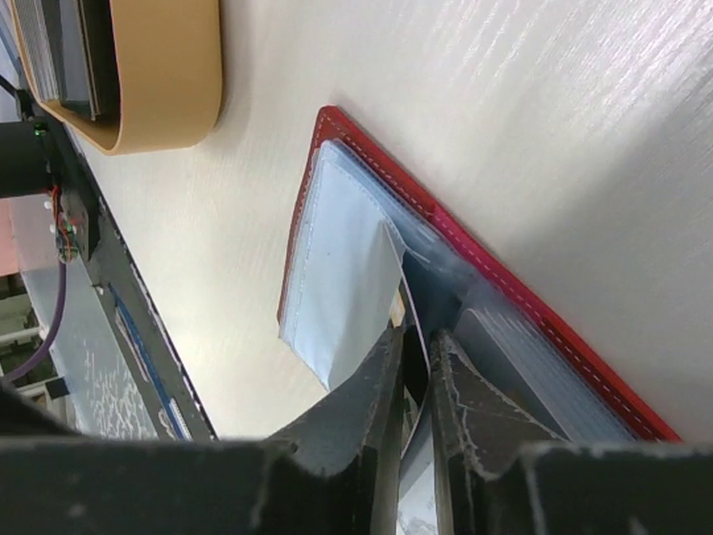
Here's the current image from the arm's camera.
### the depth at the spot at <696, 57>, in cm?
9.4cm

### Guess how far the spot at <337, 239> is from the lens. (Unit: cm)
18.6cm

### How far is the spot at <696, 57> from the spot at <350, 531>, in cm?
9.5cm

### I'm wondering how far the spot at <600, 395> is from the spot at <465, 73>. (Unit: cm)
8.3cm

